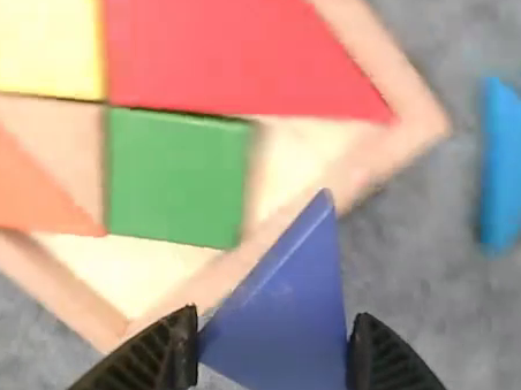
Which half of the frame is the worse place to drop a tool that must not touch the green square, right or left?
A: right
B: left

B

If a flashlight at the light blue triangle at pixel (519, 162) were aimed straight at the green square, which way across the photo would its beam point, right or left?
A: left
B: right

A

If a cover slid in from the right edge of the image, would the light blue triangle at pixel (519, 162) be hidden after or before the dark blue triangle at pixel (287, 323)?
A: after
B: before

B

Reading the photo as a north-up map, which of the dark blue triangle at pixel (287, 323) or the green square would you reach first when walking in from its northern edge?
A: the green square
B: the dark blue triangle

A

If objects in the photo were listed from top to bottom, which of the light blue triangle at pixel (519, 162) or the dark blue triangle at pixel (287, 323) would come earlier?
A: the dark blue triangle
B: the light blue triangle

B

